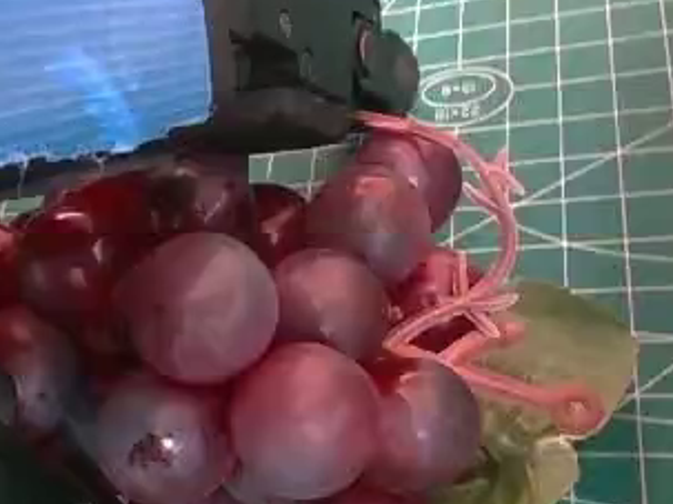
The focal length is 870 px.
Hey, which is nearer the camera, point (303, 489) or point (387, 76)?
point (303, 489)
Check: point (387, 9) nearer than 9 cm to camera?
no
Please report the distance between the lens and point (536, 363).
12.3 cm
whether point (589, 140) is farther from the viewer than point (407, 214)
yes
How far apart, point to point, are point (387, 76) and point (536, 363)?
4.6 cm
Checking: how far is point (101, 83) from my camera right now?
7.1 cm
